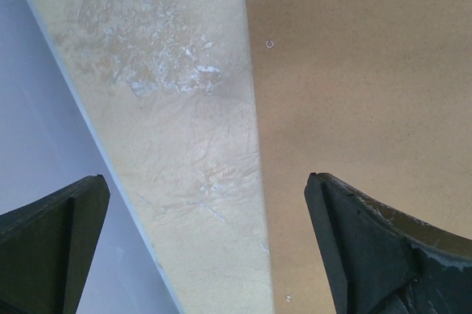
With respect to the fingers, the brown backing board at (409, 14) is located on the right.
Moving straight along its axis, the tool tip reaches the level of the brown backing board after 8.7 centimetres.
